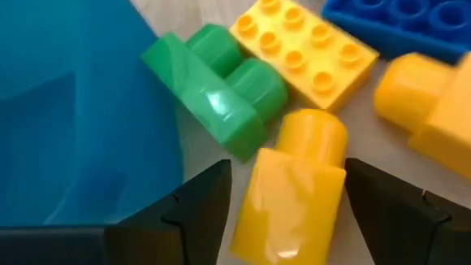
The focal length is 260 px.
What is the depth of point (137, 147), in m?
0.106
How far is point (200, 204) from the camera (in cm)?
7.0
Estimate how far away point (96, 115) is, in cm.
8.9
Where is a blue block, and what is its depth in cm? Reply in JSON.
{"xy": [432, 14], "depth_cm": 10.3}
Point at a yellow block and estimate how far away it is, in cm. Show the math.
Position in the image: (321, 60)
Edge pixels: (283, 76), (321, 19)
Apparent size = √((321 − 283)² + (76 − 19)²) = 69 px
Actual size ≈ 3.1 cm
Distance from the camera = focal length × actual size ÷ apparent size = 260 × 3.1 ÷ 69 = 11.7 cm
